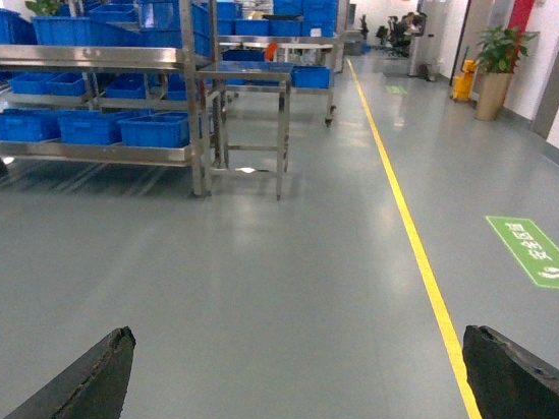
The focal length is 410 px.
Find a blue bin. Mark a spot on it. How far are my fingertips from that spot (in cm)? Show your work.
Where the fingertips would meet: at (296, 345), depth ≈ 10.1 cm
Blue bin: at (152, 131), depth ≈ 239.6 cm
Forward = object depth - fingertip depth = 239.6 - 10.1 = 229.5 cm
Right of the fingertips ≈ -63.8 cm
Down from the fingertips ≈ -73.5 cm
Straight-line distance = √(forward² + right² + down²) = √(229.5² + (-63.8)² + (-73.5)²) = 249.3 cm
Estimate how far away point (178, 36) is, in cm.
254.1
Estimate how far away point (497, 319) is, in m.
1.649
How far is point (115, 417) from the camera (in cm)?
9.1
